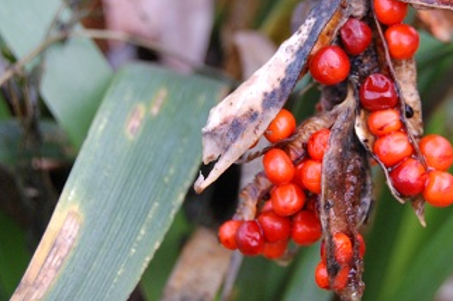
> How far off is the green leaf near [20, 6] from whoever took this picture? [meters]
Around 0.305 meters.
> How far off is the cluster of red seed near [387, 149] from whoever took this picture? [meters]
Around 0.236 meters.
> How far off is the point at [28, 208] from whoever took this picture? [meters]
Around 0.303 meters.
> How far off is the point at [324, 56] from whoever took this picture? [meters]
Around 0.240 meters.
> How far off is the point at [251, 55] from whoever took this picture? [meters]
Around 0.325 meters.
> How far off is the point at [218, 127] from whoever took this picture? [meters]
Around 0.228 meters.
